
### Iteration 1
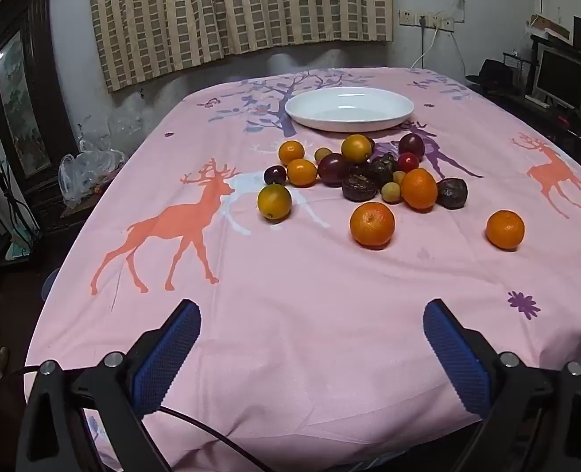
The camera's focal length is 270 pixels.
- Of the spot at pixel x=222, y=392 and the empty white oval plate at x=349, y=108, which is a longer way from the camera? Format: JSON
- {"estimate": "empty white oval plate at x=349, y=108"}
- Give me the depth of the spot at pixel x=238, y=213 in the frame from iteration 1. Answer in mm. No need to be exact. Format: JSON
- {"estimate_mm": 318}

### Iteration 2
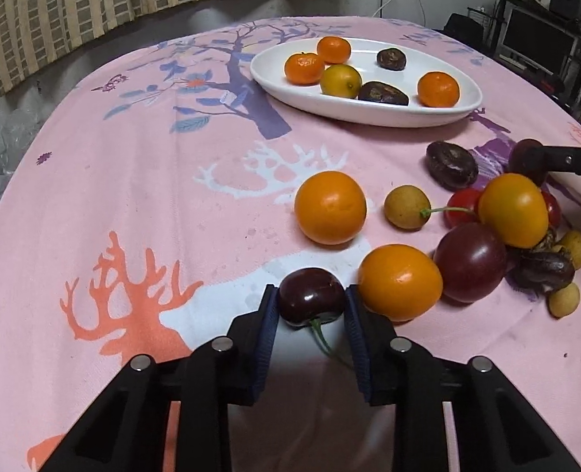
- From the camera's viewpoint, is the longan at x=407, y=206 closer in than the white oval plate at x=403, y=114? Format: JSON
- {"estimate": true}
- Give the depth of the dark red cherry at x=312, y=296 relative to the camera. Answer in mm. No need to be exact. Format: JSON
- {"estimate_mm": 106}
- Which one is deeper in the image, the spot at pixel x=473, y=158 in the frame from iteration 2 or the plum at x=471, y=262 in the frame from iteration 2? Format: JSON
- {"estimate": "spot at pixel x=473, y=158 in the frame from iteration 2"}
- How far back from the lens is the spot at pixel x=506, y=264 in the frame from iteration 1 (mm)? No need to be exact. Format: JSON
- {"estimate_mm": 203}
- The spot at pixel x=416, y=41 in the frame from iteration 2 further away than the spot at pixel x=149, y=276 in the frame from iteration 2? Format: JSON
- {"estimate": true}
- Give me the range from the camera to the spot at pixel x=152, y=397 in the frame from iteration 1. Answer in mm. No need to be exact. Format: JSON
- {"estimate_mm": 67}
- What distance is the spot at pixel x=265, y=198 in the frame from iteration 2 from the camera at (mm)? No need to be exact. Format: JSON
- {"estimate_mm": 167}
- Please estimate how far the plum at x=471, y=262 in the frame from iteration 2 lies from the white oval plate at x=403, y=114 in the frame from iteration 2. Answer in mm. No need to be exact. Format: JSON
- {"estimate_mm": 122}
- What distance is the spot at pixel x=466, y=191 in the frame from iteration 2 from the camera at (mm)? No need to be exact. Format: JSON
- {"estimate_mm": 135}
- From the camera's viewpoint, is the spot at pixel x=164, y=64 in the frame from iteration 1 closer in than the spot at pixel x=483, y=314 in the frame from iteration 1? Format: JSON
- {"estimate": false}
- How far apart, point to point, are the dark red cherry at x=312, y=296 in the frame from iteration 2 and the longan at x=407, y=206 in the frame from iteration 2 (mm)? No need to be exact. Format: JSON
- {"estimate_mm": 74}
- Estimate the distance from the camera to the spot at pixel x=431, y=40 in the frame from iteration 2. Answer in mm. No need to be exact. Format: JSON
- {"estimate_mm": 441}
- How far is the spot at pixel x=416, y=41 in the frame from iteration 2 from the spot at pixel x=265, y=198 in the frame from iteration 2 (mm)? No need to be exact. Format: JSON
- {"estimate_mm": 545}
